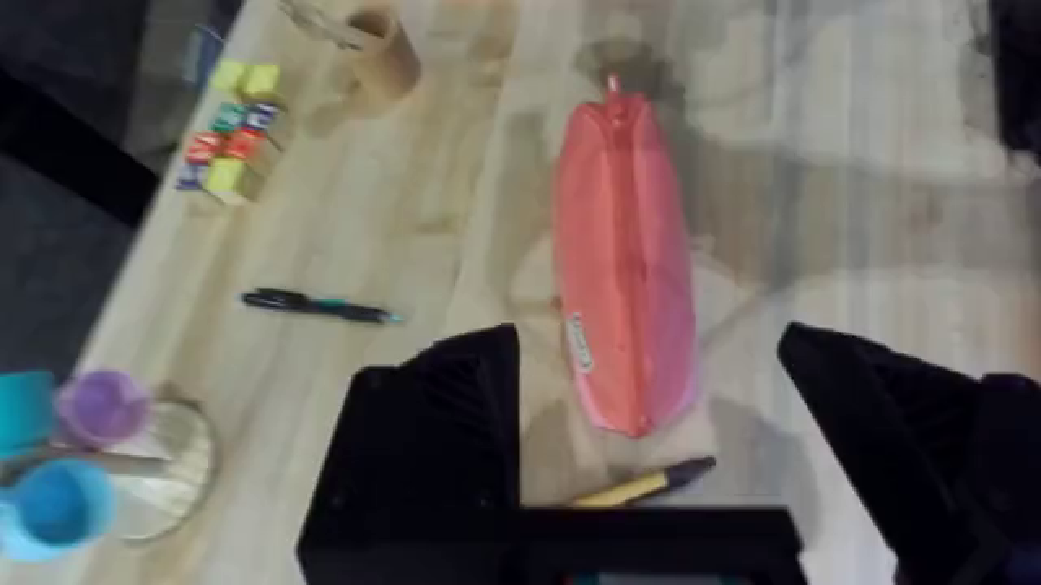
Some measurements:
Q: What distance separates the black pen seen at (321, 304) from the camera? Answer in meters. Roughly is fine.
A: 0.48 m
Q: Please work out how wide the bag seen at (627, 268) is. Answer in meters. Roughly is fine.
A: 0.09 m
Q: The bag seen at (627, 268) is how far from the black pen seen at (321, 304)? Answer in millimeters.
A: 256 mm
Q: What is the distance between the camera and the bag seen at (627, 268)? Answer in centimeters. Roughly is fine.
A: 35 cm
